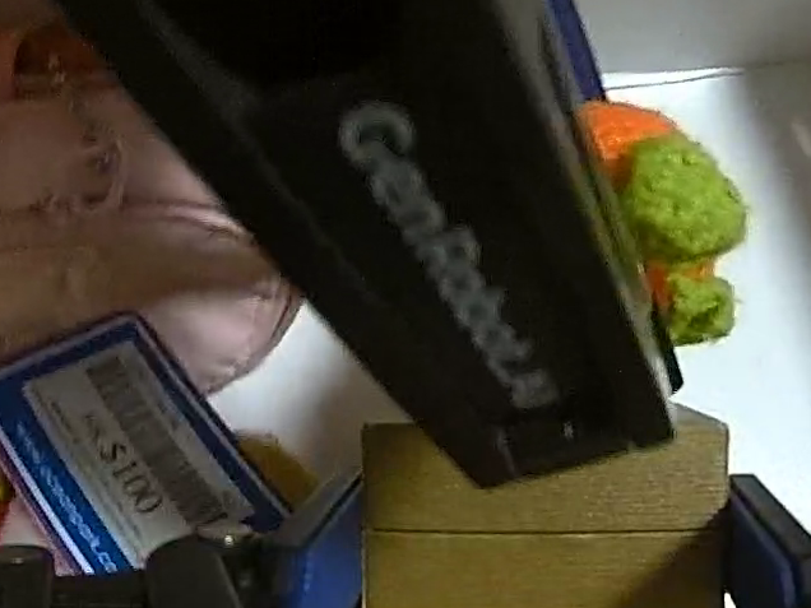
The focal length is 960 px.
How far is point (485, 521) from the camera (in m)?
0.117
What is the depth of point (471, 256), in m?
0.071
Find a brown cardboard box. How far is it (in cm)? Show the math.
Location: (589, 574)
Endpoints: (365, 551), (722, 544)
Size in pixels = √((722 − 365)² + (551 − 544)²) = 357 px
True size ≈ 4.5 cm
Distance from the camera = focal length × true size / size in pixels = 960 × 4.5 / 357 = 12.1 cm
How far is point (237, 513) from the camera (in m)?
0.146
